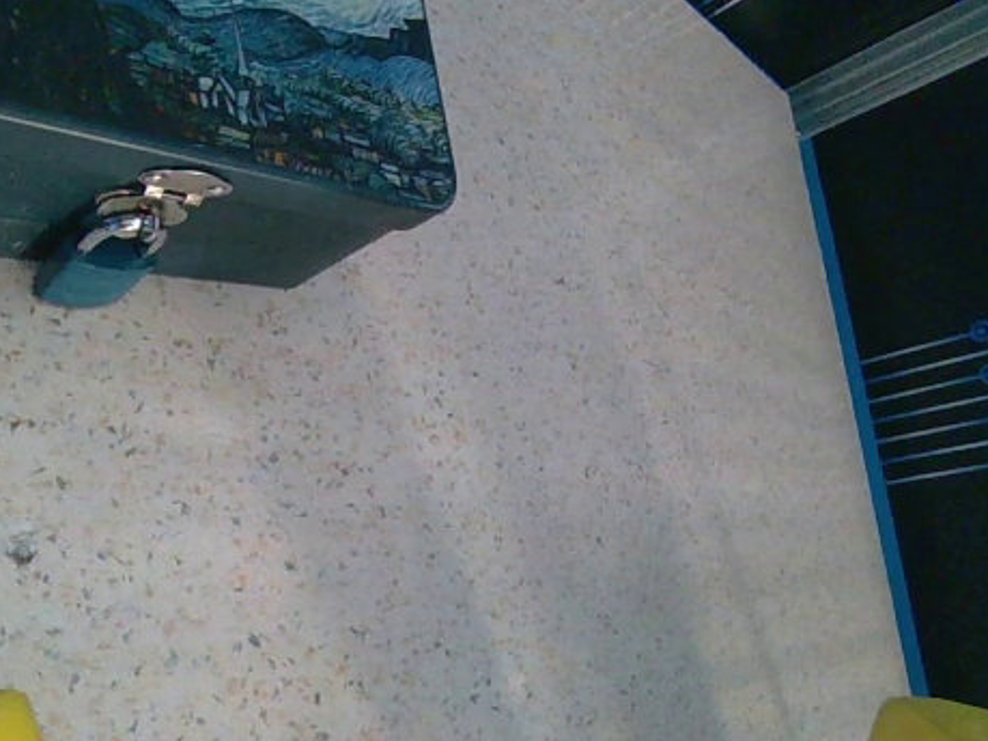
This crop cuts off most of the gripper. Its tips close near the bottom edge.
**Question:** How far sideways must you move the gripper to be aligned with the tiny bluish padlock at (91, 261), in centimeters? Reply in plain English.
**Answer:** I need to move sideways to line up with the tiny bluish padlock at (91, 261), and the move is 9.4 cm left.

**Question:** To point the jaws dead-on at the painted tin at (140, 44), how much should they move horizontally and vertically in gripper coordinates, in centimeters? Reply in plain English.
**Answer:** The in-plane displacement from the gripper axis to the painted tin at (140, 44) amounts to 6.9 cm left and 6.5 cm up.

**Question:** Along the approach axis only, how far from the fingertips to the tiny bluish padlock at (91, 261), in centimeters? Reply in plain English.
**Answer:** The axial distance from the jaws to the tiny bluish padlock at (91, 261) is 14.3 cm.

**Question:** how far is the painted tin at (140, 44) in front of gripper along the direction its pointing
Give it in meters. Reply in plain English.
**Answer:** Along where the gripper points, the separation between its tips and the painted tin at (140, 44) is 0.132 m.

